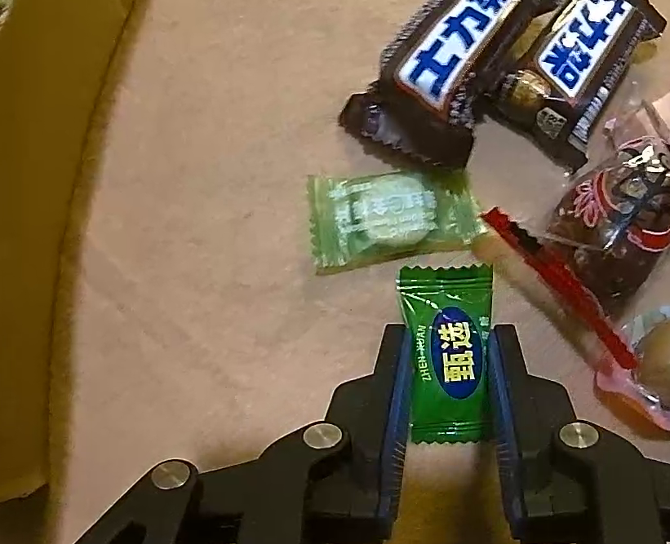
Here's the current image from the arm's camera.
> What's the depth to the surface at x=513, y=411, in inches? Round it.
Roughly 3 inches.
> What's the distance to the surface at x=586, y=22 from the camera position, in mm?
Depth: 125 millimetres.
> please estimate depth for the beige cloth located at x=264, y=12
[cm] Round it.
Maybe 15 centimetres.
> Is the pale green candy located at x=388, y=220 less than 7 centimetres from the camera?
no
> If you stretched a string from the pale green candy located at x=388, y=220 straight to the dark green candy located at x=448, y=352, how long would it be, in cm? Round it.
I get 4 centimetres.
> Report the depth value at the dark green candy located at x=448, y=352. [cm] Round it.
That's 12 centimetres.
